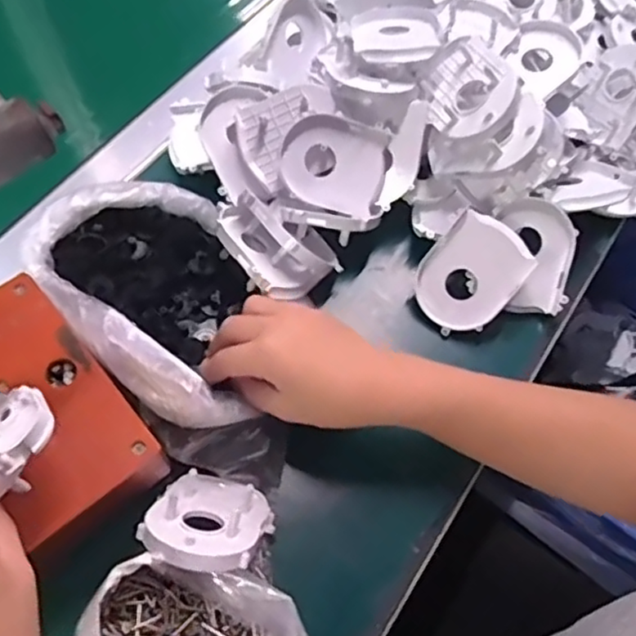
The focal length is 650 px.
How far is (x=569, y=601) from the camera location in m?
0.59

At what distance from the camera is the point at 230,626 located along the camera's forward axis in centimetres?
34.8

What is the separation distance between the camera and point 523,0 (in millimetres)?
573

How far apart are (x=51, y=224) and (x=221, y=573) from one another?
0.26m

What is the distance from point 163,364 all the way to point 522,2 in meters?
0.45

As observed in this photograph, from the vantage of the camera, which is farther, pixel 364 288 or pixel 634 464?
pixel 364 288

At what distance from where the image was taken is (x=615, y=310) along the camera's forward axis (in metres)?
0.92

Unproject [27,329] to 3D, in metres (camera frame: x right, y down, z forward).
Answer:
(-0.176, 0.007, 0.394)

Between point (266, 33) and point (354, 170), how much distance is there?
0.449 ft

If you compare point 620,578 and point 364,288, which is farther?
point 620,578

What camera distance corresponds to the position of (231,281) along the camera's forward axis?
1.581ft

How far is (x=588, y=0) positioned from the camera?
0.61m

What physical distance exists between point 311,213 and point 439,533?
0.763 feet

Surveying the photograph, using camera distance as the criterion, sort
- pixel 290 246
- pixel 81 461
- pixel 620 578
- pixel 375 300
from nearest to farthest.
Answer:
pixel 81 461, pixel 290 246, pixel 375 300, pixel 620 578

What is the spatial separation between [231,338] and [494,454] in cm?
18.0

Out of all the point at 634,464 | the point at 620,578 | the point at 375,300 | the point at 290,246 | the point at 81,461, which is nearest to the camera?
the point at 81,461

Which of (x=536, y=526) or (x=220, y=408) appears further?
(x=536, y=526)

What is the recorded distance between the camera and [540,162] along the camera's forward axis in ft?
1.54

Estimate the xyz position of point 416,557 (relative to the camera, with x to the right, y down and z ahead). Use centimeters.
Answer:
(6.2, 15.1, 41.0)

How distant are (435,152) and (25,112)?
0.31m

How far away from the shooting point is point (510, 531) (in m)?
0.61

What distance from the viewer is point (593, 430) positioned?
39.9 cm

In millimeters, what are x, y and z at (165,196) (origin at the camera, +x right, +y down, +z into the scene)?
(-111, -88, 474)
